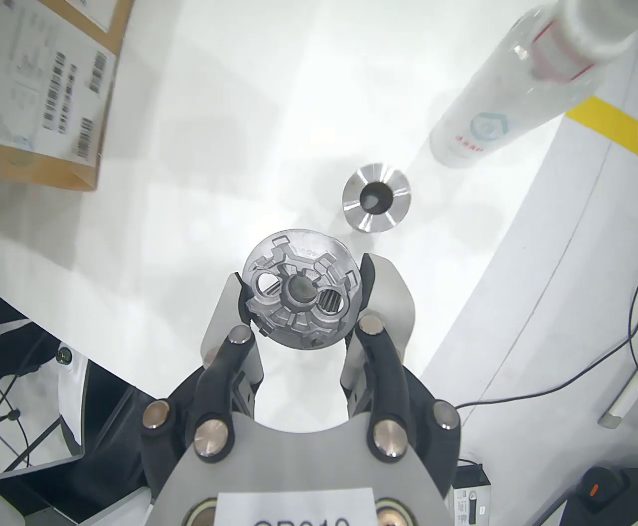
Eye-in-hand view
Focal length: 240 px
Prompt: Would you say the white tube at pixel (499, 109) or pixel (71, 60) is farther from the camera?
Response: Pixel (71, 60)

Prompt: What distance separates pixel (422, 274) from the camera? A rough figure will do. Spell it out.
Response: Nineteen centimetres

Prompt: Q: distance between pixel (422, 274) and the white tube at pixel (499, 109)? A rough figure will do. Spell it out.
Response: Twelve centimetres

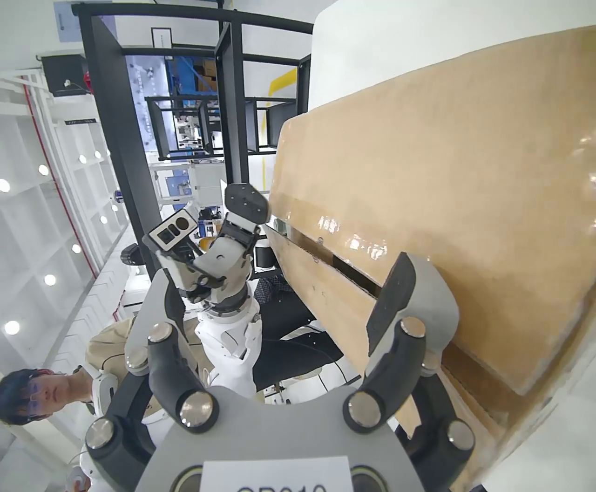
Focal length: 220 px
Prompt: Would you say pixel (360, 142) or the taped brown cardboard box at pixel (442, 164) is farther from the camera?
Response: Pixel (360, 142)

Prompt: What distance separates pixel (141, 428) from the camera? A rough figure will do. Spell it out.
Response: Seven centimetres

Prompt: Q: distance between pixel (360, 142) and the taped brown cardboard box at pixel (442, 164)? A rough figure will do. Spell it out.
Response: Six centimetres

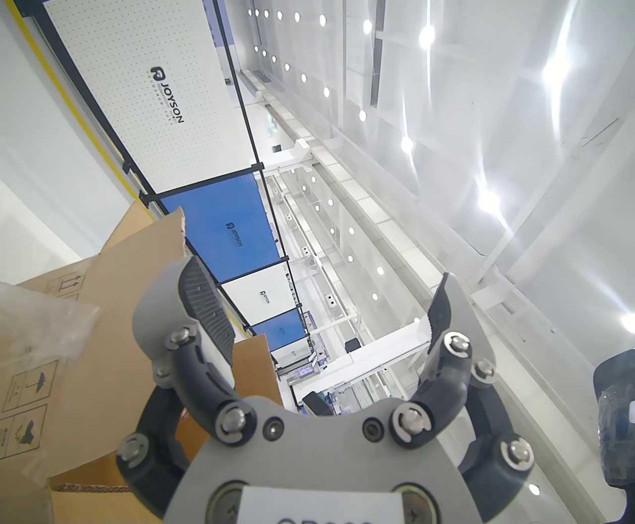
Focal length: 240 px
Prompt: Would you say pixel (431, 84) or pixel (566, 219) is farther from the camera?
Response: Pixel (431, 84)

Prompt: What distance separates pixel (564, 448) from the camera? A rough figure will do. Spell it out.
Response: Four hundred sixty-one centimetres

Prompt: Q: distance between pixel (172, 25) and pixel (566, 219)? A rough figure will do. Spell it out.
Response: Six hundred forty-two centimetres

